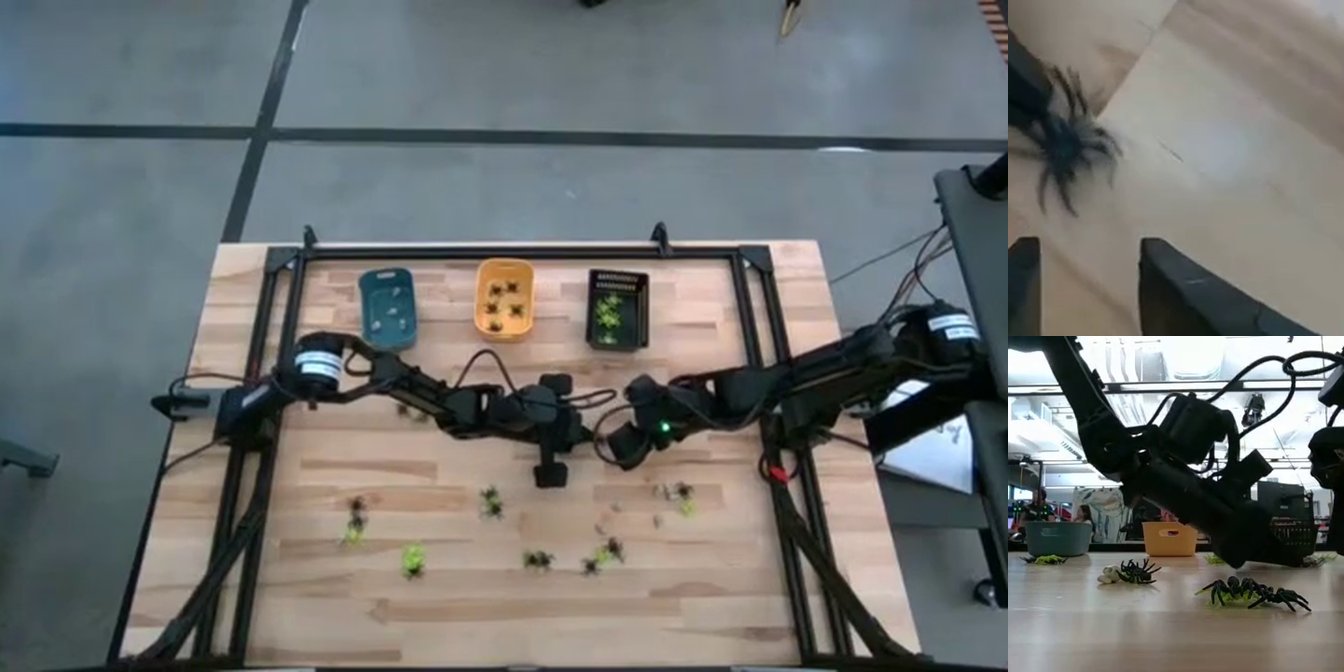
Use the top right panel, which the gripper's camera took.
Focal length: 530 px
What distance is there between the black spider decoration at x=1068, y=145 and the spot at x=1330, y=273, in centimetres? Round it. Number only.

6

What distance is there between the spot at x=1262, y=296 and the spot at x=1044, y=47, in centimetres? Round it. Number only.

8

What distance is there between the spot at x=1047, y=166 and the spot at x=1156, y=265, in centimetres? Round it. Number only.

5

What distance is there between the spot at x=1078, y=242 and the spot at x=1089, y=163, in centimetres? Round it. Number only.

2

